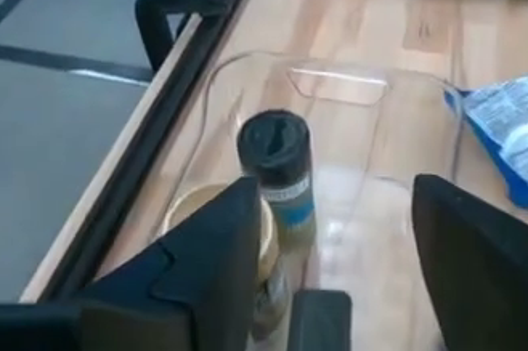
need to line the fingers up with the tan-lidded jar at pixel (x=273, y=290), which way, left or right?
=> I'm going with left.
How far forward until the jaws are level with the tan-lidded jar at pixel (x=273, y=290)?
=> 14.2 cm forward.
